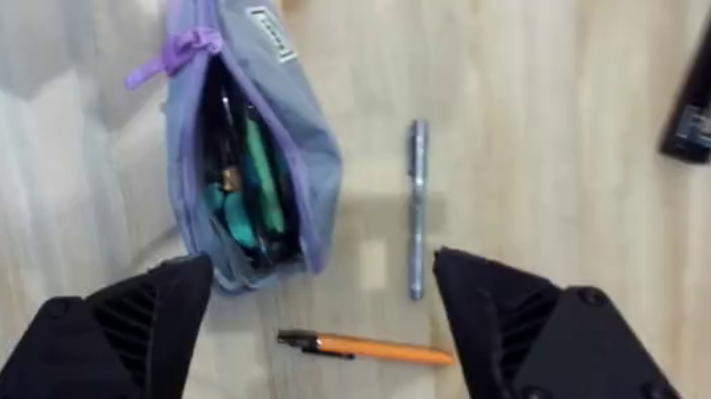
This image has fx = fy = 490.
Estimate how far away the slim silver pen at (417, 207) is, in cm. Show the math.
Actual size ≈ 14.1 cm
Endpoints: (417, 120), (417, 299)
Apparent size = 299 - 120 = 179 px
Depth = focal length * actual size / apparent size = 490 * 14.1 / 179 = 38.6 cm
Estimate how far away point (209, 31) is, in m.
0.275
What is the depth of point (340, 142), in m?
0.378
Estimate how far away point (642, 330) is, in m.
0.416
